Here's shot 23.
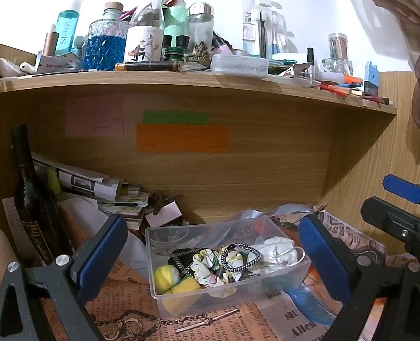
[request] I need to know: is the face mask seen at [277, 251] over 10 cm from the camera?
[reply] yes
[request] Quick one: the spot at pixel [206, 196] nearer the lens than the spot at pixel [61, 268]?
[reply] no
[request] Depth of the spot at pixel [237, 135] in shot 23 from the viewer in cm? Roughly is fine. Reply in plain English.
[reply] About 47 cm from the camera.
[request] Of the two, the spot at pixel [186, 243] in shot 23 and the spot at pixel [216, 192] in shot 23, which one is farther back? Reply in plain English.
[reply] It would be the spot at pixel [216, 192] in shot 23.
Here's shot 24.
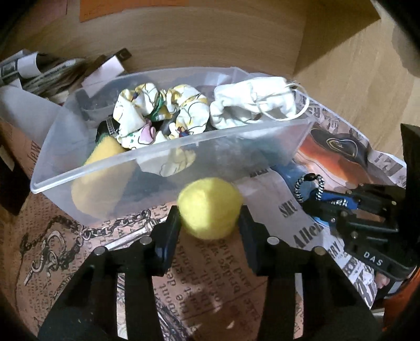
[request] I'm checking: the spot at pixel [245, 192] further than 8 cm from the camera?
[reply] yes
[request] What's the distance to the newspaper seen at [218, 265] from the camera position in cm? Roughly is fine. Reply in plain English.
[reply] It's roughly 11 cm from the lens.
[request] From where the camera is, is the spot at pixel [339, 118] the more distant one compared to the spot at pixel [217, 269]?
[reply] yes
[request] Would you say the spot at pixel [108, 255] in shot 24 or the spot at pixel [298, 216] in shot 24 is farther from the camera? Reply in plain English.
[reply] My answer is the spot at pixel [298, 216] in shot 24.
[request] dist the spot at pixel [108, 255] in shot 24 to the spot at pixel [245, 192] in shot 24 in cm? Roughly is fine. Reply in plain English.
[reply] 13 cm or so.
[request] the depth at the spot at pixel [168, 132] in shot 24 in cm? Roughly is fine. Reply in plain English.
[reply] Approximately 12 cm.
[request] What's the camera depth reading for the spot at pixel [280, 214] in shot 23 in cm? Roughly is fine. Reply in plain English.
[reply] Somewhere near 57 cm.
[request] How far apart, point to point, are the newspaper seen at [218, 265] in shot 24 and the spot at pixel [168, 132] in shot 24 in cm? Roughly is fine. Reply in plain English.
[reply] My estimate is 11 cm.
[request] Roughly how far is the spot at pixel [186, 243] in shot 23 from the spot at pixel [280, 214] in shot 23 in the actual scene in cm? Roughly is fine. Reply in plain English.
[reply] roughly 29 cm
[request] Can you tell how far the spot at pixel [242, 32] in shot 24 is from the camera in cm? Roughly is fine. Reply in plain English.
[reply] The camera is 25 cm from the spot at pixel [242, 32] in shot 24.
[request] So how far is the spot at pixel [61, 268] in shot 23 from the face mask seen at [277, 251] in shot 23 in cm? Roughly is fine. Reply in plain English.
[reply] approx 31 cm
